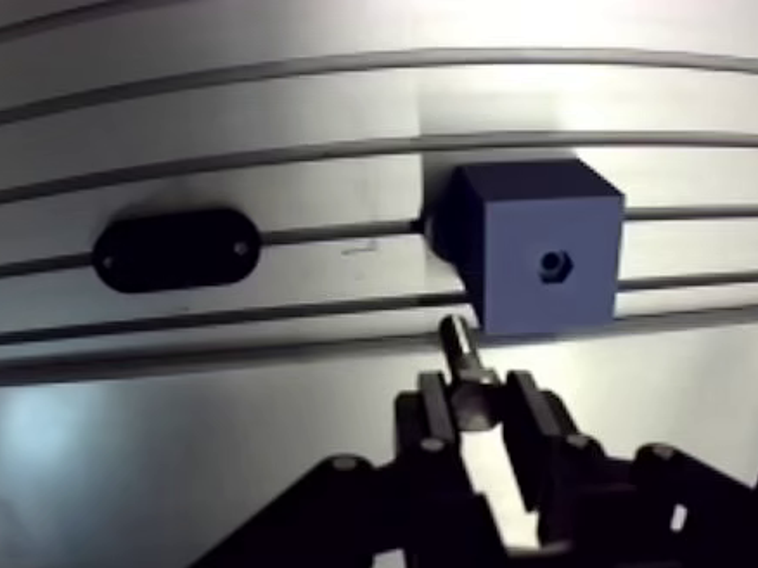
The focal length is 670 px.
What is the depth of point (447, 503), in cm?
11.0
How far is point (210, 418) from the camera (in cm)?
44.1
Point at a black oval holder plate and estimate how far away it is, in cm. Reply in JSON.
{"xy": [179, 250], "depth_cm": 37.6}
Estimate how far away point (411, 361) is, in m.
0.426
